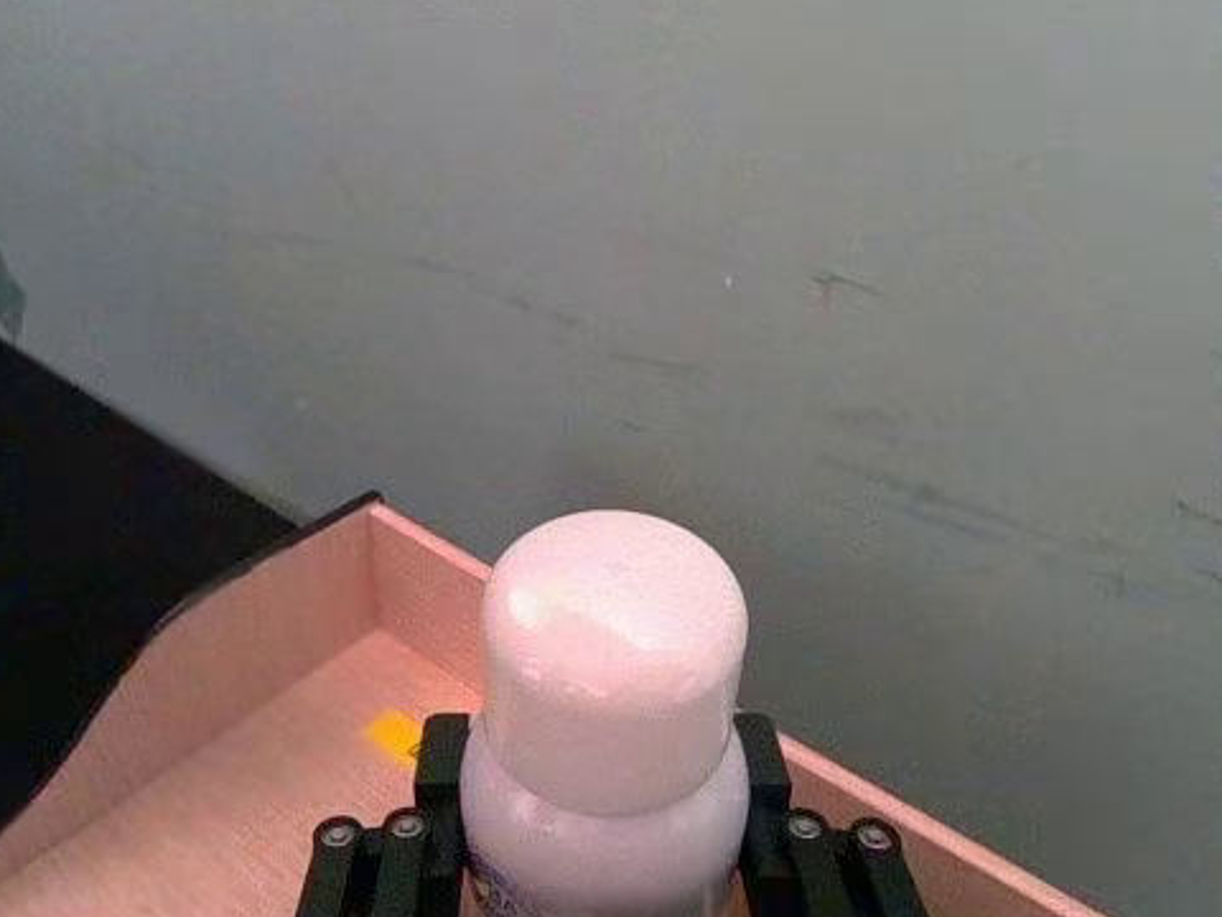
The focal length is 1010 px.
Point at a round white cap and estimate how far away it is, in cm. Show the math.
Position in the image: (617, 620)
Endpoints: (616, 513), (616, 813)
Apparent size = 813 − 513 = 300 px
Actual size ≈ 3.8 cm
Distance = focal length × actual size / apparent size = 1010 × 3.8 / 300 = 12.8 cm
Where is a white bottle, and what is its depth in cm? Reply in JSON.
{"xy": [604, 785], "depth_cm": 12.2}
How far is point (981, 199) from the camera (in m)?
0.259
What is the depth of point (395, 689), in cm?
34.1
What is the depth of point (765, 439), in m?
0.336
